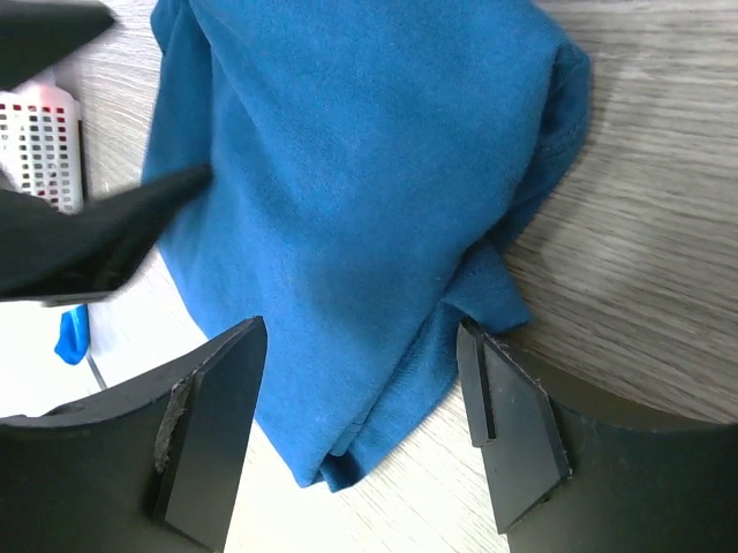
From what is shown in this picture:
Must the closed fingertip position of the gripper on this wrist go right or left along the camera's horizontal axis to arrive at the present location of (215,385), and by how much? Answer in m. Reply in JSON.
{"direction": "left", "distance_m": 0.033}

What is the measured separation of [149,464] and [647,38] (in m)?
0.134

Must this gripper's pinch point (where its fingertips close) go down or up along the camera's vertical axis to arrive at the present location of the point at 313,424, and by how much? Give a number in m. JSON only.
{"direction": "down", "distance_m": 0.042}

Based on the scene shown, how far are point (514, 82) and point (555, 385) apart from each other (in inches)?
2.68

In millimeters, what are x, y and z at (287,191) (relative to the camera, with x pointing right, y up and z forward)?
(-30, 31, 165)

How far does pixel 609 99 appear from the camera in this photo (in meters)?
0.110

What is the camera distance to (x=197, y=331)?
13.80 inches

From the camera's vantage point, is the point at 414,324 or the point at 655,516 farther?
the point at 414,324

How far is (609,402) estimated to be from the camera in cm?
8.0

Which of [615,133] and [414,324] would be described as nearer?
[615,133]

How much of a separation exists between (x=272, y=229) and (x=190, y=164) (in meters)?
0.089

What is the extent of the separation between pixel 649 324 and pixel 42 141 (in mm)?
614

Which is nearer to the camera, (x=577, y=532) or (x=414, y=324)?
(x=577, y=532)

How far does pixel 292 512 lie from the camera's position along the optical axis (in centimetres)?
27.7

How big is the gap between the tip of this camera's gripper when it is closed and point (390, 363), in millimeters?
15

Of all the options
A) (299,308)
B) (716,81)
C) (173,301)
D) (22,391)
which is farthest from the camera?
(22,391)

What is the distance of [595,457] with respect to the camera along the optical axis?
6.4 cm

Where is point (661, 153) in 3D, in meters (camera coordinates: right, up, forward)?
(0.068, 0.028, 0.104)

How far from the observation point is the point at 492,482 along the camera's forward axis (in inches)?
4.58

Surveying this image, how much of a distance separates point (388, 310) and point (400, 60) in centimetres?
7.3

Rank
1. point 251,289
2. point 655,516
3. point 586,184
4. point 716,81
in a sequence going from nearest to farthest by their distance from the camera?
point 655,516 → point 716,81 → point 586,184 → point 251,289

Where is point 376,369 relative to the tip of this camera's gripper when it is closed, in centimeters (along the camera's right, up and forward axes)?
(0.5, -1.4, 0.5)

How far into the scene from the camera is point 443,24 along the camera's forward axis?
0.112 m

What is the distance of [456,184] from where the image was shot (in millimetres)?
119

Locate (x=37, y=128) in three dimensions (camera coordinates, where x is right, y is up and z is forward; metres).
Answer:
(-0.371, 0.165, 0.497)

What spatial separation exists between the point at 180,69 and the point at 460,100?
159 mm

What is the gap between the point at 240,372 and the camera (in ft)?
0.401
